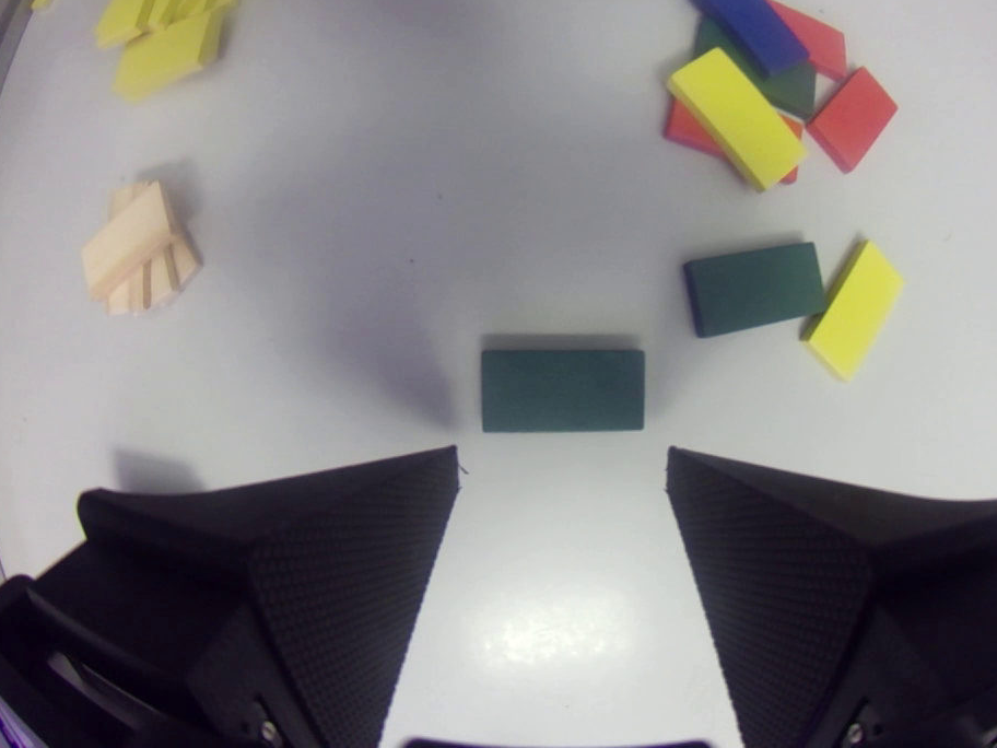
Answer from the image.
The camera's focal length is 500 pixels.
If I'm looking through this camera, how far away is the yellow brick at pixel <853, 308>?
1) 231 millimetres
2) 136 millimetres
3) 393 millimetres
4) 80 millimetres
2
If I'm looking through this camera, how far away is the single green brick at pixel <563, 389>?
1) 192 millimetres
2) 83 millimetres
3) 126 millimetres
3
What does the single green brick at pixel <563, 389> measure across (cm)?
2.1 centimetres.
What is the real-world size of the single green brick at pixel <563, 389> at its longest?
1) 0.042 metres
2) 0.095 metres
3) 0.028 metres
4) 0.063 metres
1
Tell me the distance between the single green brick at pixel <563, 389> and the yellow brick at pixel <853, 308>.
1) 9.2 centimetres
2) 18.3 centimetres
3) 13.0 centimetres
1
